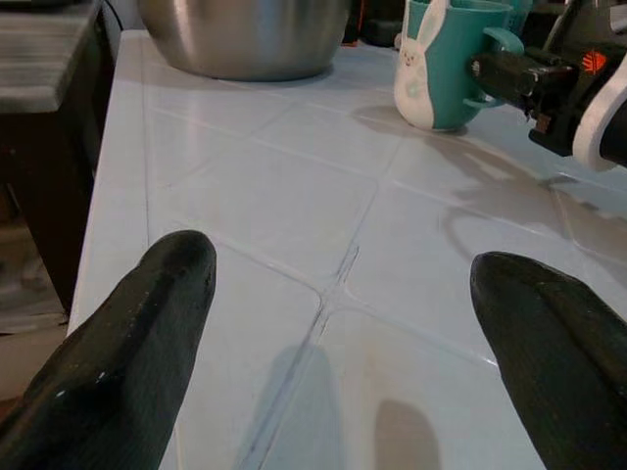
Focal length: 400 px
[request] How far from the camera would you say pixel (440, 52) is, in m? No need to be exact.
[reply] 0.29 metres or so.
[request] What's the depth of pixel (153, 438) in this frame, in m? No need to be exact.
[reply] Looks like 0.07 metres.
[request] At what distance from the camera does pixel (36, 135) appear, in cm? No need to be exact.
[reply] Close to 36 centimetres.
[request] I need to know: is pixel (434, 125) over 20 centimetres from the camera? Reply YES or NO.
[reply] YES.
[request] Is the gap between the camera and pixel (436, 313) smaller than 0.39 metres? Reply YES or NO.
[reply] YES.
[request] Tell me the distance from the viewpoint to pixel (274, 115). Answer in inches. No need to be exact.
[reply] About 14 inches from the camera.
